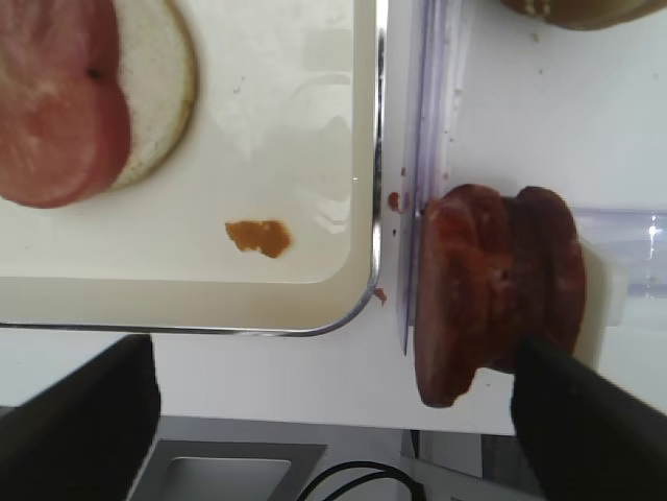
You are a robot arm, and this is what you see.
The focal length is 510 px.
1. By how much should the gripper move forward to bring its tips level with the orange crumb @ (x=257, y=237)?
0.090 meters
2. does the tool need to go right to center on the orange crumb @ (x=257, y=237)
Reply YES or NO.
NO
